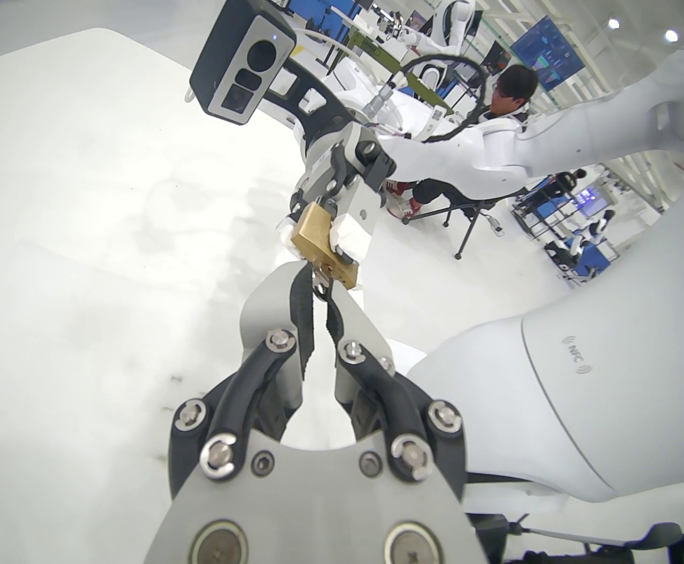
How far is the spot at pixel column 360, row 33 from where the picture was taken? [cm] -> 124.3 centimeters
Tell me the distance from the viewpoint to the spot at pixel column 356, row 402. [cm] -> 8.4 centimeters
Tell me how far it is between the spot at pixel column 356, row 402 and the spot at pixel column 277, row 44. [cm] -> 18.8 centimeters
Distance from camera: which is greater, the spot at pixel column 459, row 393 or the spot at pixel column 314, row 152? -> the spot at pixel column 459, row 393
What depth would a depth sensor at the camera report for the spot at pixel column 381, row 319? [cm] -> 134.9 centimeters
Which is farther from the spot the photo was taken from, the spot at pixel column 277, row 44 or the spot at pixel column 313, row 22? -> the spot at pixel column 313, row 22
